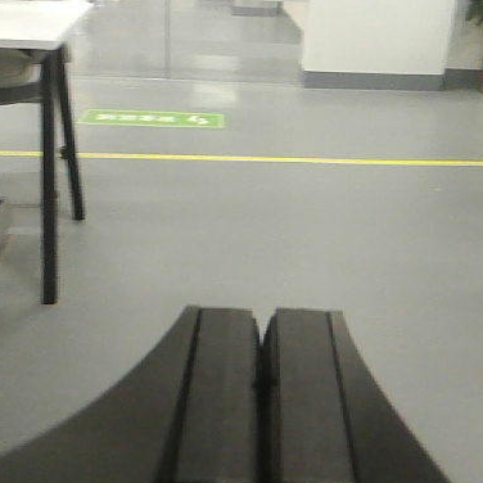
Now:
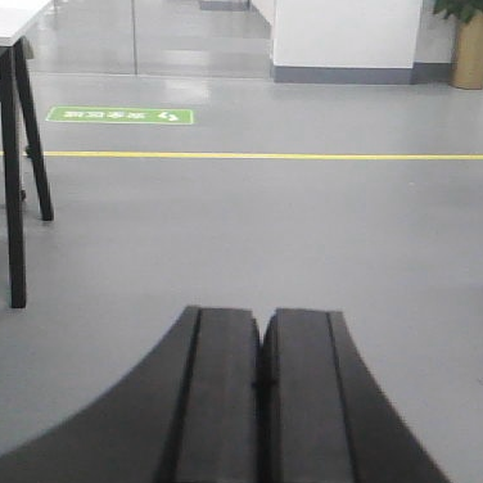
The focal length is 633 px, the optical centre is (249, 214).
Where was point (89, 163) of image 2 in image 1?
[120, 165]
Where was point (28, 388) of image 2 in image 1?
[59, 380]
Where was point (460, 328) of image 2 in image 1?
out of view
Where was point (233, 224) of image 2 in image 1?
[259, 226]
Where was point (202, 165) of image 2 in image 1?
[230, 168]
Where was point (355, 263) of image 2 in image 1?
[379, 268]
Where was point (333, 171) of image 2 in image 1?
[360, 176]
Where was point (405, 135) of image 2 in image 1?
[434, 141]
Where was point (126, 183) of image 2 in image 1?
[156, 184]
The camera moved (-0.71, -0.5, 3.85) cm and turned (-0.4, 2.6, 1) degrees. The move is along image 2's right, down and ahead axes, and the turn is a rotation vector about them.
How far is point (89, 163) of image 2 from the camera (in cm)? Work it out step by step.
In image 1: (120, 165)
Lens distortion: small
Without the rotation = (120, 165) rotated by (0.4, -2.6, -1) degrees = (89, 163)
Parallax in x = 89 - 89 = 0 px, too small to triangulate
Depth ≈ 276.1 cm
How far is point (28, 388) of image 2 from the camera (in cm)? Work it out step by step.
In image 1: (59, 380)
Lens distortion: small
Without the rotation = (59, 380) rotated by (0.4, -2.6, -1) degrees = (31, 381)
Parallax in y = 381 - 388 = -7 px, too small to triangulate
Depth ≈ 144.1 cm
